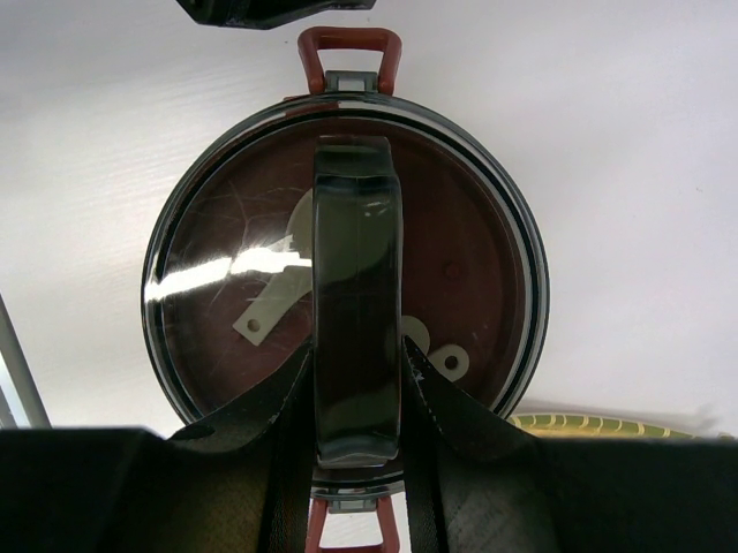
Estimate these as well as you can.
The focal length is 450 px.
Planning a pinch grasp: is the dark arched handle narrower than the 4 cm finger gap?
Answer: Yep
Along whichever side is longest, how long is the dark arched handle? Roughly is fine. Answer in a sentence.
Answer: Along its longest axis, the dark arched handle measures 9 cm.
Please compare the grey domed lid and the dark arched handle and say which is nearer to the camera. Answer in a sentence.
Answer: Of the grey domed lid and the dark arched handle, the one in front from the camera's view is the dark arched handle.
